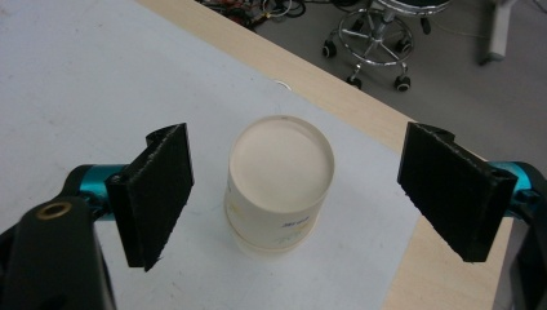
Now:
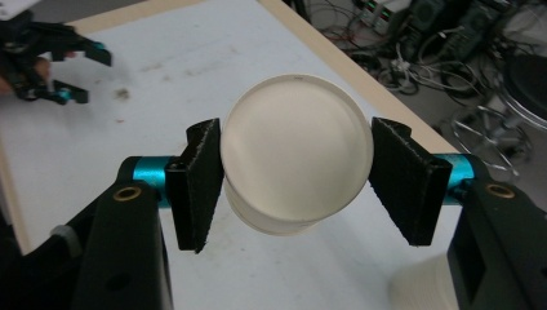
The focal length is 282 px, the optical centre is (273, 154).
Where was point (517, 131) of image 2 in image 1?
[397, 22]
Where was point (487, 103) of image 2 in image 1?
[370, 5]
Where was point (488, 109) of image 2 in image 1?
[368, 9]
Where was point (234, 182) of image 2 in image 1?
moved
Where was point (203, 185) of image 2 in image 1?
on the gripper
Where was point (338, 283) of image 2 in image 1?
[176, 242]
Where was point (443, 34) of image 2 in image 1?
out of view
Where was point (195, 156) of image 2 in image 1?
on the gripper
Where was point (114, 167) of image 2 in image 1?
out of view
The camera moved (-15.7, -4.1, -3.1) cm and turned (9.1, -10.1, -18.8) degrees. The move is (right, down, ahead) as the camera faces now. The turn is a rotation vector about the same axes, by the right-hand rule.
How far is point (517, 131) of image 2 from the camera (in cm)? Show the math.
Match in image 1: (397, 22)
Lens distortion: small
With the camera's turn undone = (397, 22) rotated by (-9.1, 10.1, 18.8) degrees = (485, 118)
Shift in x = 485 - 517 = -32 px
Pixels from centre = 485 - 273 = 212 px
Depth = (focal length * move right - pixels from centre * move ahead) / shift = (282 * (-15.7) - 212 * (-3.1)) / (-32) = (-4427.4 - (-657.2)) / (-32) = -3770.2 / (-32) = 117.8 cm
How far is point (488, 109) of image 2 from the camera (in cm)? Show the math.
Match in image 1: (368, 9)
Lens distortion: small
With the camera's turn undone = (368, 9) rotated by (-9.1, 10.1, 18.8) degrees = (456, 97)
Shift in x = 456 - 488 = -32 px
Pixels from centre = 456 - 273 = 183 px
Depth = (focal length * move right - pixels from centre * move ahead) / shift = (282 * (-15.7) - 183 * (-3.1)) / (-32) = (-4427.4 - (-567.3)) / (-32) = -3860.1 / (-32) = 120.6 cm
